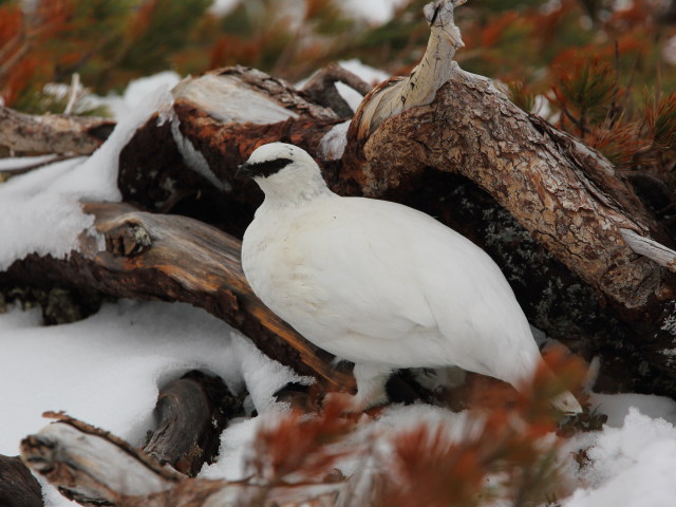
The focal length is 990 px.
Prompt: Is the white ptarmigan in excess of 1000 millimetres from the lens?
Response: no

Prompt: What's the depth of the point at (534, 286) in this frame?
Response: 871 millimetres

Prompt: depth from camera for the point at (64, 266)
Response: 1024 millimetres

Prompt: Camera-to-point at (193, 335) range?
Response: 1017 millimetres

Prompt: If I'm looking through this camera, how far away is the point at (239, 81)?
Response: 1074 millimetres

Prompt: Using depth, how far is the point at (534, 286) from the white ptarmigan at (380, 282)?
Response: 187 millimetres

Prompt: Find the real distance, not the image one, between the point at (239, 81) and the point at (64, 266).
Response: 271 millimetres

